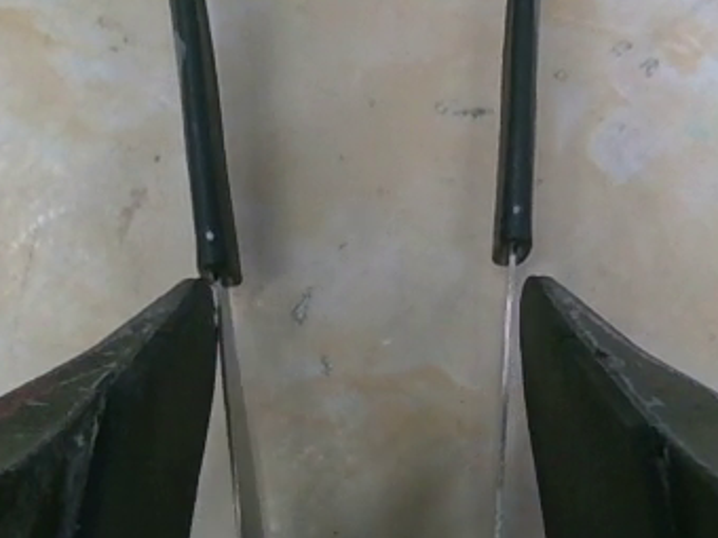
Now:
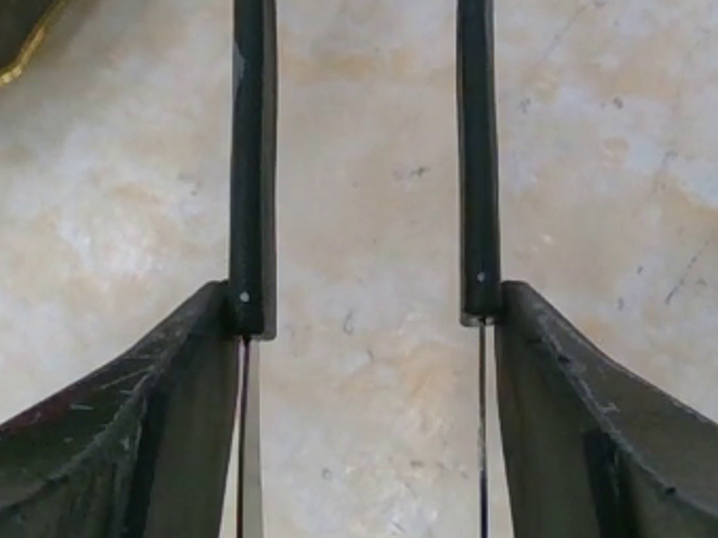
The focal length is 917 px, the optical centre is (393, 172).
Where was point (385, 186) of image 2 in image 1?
[417, 119]
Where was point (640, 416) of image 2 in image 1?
on the gripper
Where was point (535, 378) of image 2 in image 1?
on the gripper
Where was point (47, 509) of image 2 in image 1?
on the gripper
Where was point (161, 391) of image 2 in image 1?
on the gripper
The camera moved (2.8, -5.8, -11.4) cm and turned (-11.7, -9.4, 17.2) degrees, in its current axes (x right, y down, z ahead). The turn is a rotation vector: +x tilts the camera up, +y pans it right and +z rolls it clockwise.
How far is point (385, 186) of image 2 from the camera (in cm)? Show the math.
Match in image 1: (417, 119)
Lens distortion: small
Corrected for the turn = (417, 119) rotated by (11.7, 9.4, -17.2) degrees = (524, -102)
Disparity in y = -102 − 186 = -288 px
Pixels from centre = -102 − 172 = -274 px
Depth = (focal length × move down − pixels from centre × move ahead) ÷ disparity = (917 × (-5.8) − (-274) × (-11.4)) ÷ (-288) = (-5318.6 − 3123.6) ÷ (-288) = -8442.2 ÷ (-288) = 29.3 cm
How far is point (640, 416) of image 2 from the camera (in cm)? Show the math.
Match in image 1: it moves with the camera, so can't triangulate
Depth ≈ 9.0 cm
